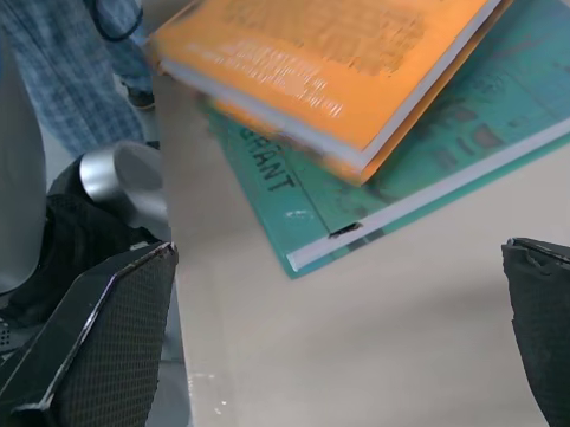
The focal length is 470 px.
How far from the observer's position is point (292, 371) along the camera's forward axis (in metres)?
0.227

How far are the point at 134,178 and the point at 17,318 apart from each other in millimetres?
170

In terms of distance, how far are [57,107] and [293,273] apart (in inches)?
30.43

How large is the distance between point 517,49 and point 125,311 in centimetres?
27.8

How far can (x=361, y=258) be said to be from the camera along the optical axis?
25.3 cm

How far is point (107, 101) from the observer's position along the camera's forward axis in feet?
2.940

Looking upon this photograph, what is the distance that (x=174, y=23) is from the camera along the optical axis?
291mm

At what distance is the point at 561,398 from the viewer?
7.6cm

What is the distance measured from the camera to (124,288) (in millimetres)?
77

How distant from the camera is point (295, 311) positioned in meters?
0.243

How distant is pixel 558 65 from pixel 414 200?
120mm

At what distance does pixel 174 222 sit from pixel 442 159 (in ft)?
0.523

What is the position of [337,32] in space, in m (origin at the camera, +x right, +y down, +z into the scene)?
(0.030, -0.101, 0.260)

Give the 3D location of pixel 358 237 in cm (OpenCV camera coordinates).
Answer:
(4.0, 1.3, 25.6)

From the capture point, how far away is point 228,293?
0.838ft

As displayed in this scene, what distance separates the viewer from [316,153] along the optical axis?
0.774 ft

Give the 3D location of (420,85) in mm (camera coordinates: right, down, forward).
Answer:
(68, -64, 231)

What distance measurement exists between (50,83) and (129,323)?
89.2cm
